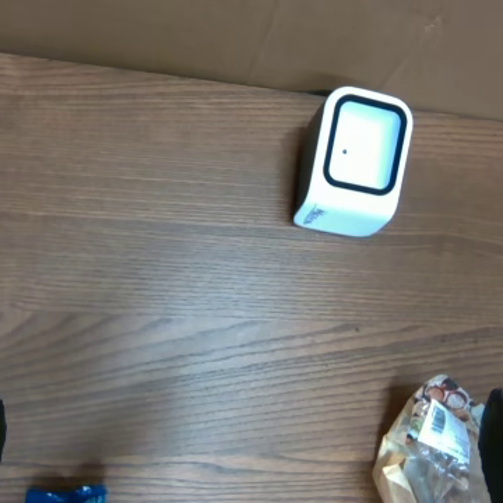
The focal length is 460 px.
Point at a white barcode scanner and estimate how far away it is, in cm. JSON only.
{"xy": [354, 155], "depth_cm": 41.7}
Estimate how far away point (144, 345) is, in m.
0.409
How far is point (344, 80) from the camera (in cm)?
49.4
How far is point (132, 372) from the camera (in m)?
0.401
